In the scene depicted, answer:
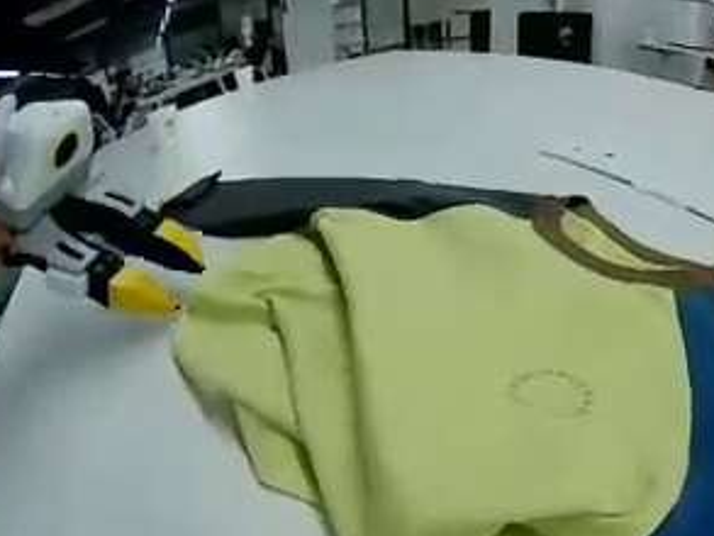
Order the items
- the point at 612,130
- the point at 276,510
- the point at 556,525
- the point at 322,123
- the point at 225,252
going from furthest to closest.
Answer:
the point at 322,123 → the point at 612,130 → the point at 225,252 → the point at 276,510 → the point at 556,525

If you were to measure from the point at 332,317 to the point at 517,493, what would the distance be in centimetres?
15.6

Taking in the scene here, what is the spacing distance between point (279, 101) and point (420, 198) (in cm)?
84.9

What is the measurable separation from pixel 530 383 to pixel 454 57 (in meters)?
1.35

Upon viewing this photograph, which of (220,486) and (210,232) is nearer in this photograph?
(220,486)

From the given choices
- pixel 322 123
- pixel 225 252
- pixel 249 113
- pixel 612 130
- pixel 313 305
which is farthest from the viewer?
pixel 249 113

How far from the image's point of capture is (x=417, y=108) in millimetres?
731

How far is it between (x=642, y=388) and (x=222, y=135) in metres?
0.86

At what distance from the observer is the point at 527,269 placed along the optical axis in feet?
0.88

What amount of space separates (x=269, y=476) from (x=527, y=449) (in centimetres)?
9.9

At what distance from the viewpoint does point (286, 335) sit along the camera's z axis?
26.2 cm

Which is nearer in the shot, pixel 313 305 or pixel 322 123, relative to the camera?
pixel 313 305

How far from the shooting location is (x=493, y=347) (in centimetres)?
21.7

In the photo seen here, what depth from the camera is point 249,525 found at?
17.2 centimetres

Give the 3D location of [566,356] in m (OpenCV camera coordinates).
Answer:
(0.087, 0.036, 0.200)

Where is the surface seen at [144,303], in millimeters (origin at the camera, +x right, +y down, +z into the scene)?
(-133, 12, 303)

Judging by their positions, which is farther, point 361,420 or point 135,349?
point 135,349

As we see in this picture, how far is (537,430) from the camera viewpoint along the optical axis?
0.552 feet

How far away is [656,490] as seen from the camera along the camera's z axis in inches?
5.03

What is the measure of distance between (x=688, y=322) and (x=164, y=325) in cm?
30.6

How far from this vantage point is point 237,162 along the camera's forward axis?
2.178ft

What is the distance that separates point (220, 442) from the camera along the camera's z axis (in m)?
0.21

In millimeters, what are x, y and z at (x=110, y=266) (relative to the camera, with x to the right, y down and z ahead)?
(-159, -13, 306)
